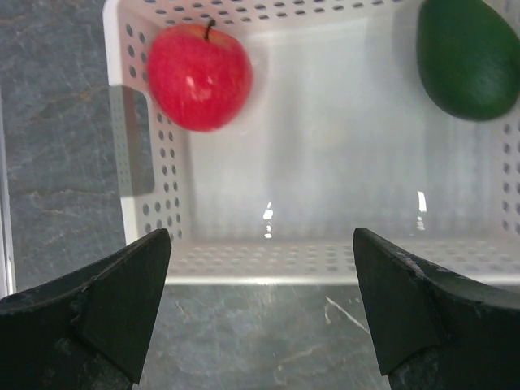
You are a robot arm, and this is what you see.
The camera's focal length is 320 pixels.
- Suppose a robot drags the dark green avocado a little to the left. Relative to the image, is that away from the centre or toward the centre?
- toward the centre
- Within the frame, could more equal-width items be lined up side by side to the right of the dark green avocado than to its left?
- no
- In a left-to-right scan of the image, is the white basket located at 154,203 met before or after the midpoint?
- before
